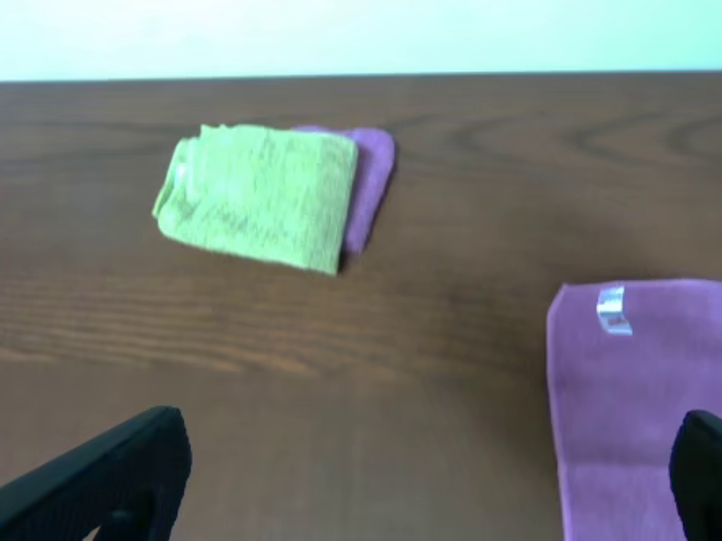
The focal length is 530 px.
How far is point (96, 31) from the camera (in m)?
0.601
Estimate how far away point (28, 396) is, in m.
0.404
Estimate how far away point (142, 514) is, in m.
0.083
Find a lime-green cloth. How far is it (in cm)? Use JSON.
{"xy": [255, 193], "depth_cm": 42.4}
